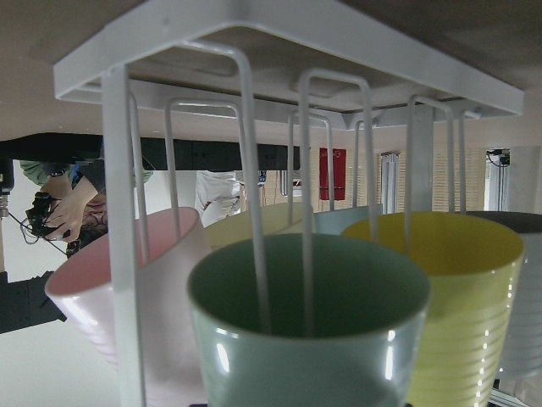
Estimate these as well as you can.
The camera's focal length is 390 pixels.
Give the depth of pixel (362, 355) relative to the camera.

98 mm.

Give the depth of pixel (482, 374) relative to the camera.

157 mm.

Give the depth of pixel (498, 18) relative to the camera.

121 mm.

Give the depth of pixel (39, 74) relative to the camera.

189 mm.

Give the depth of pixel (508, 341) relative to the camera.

200 mm.

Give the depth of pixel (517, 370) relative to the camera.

205 mm.

